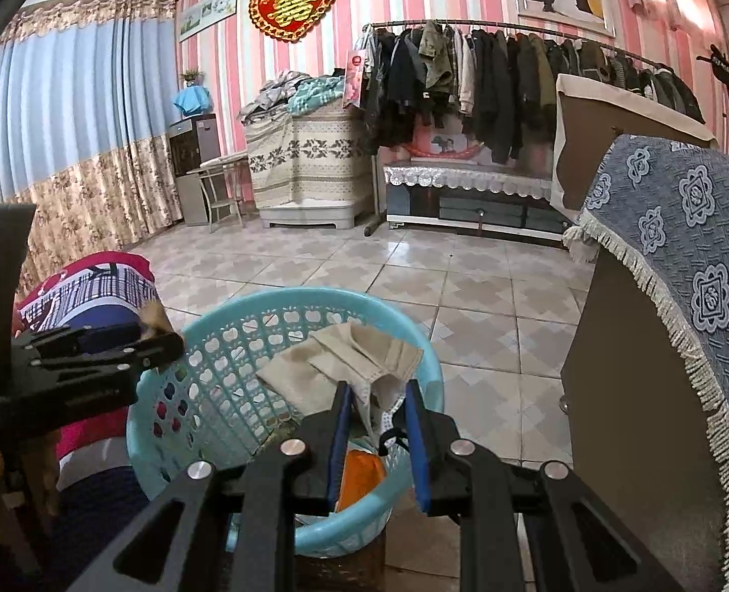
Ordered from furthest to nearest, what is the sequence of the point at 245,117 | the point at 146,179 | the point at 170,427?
the point at 146,179 → the point at 245,117 → the point at 170,427

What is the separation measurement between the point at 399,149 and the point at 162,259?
184.3 centimetres

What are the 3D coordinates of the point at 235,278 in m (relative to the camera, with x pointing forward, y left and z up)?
(1.516, 0.670, 0.095)

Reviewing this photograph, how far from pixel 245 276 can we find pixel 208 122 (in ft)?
5.93

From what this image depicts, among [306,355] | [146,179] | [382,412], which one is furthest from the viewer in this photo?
[146,179]

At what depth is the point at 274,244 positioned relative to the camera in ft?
6.14

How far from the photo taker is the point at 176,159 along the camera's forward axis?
2.32 m

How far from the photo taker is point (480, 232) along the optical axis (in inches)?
68.56

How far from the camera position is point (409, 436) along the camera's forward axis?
9.4 centimetres

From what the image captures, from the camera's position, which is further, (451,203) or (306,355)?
(451,203)

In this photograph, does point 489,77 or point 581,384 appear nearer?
point 581,384

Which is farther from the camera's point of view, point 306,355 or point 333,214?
point 333,214

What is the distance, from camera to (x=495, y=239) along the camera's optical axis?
1736mm

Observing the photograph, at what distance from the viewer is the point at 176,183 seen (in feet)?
7.96

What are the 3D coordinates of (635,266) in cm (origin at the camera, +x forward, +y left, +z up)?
(35.7, -43.3, 5.3)

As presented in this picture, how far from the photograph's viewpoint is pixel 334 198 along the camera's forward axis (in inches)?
74.33

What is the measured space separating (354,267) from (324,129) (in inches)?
35.09

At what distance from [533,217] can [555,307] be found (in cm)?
74.3

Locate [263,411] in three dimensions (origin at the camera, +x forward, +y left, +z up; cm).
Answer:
(35.1, 12.5, -14.1)

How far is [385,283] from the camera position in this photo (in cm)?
135.0

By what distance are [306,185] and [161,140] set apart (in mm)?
1766

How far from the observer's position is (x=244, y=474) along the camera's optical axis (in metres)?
0.07

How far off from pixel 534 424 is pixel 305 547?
2.489 ft
